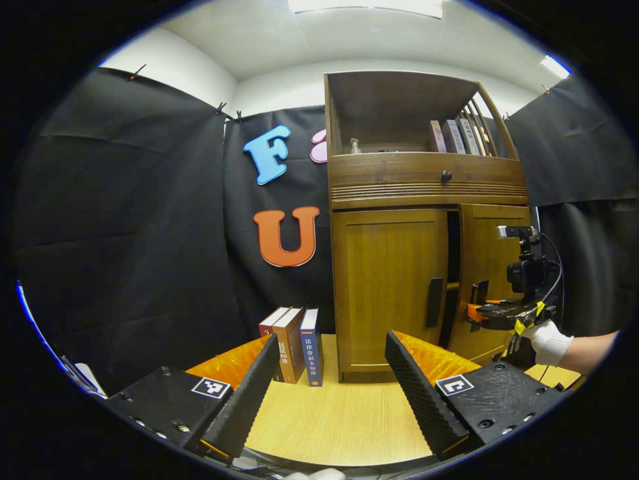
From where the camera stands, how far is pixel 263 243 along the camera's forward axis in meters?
0.971

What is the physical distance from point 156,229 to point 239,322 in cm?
63.6

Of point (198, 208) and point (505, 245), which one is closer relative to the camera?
point (505, 245)

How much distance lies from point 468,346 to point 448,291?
7.98 inches

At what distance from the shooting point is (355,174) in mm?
456

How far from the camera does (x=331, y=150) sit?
47.9 cm

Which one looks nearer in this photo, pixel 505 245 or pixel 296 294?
pixel 505 245

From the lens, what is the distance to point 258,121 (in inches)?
38.30

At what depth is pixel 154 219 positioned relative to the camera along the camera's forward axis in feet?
2.003

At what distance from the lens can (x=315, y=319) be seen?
54.9 centimetres

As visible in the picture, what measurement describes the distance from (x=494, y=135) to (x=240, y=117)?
1507 mm

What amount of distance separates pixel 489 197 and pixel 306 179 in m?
0.754

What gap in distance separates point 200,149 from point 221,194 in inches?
11.16

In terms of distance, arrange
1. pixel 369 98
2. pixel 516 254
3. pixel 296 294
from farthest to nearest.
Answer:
pixel 296 294, pixel 369 98, pixel 516 254

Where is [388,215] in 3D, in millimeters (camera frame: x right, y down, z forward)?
(149, -61, 443)

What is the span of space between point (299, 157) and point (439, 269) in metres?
0.828

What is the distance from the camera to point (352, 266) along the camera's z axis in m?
0.468

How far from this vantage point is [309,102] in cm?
102.9

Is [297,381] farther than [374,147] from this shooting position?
No

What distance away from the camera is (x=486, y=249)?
0.380 meters

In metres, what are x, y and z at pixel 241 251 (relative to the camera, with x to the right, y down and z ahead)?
(-0.377, 0.059, 0.975)

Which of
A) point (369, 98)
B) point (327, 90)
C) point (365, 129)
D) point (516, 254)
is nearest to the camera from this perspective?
point (516, 254)

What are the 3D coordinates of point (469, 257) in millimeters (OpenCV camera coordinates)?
(330, 44, 385)
